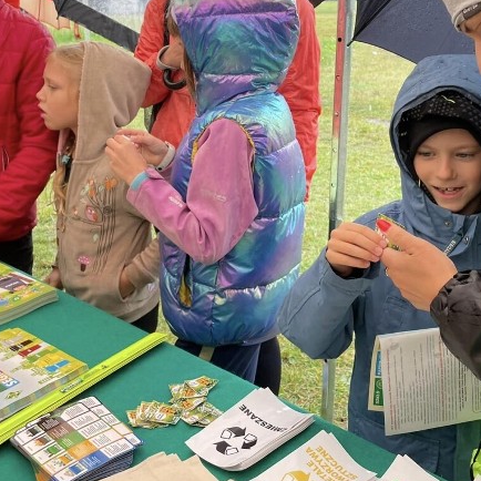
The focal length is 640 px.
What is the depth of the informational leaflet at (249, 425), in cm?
111.8
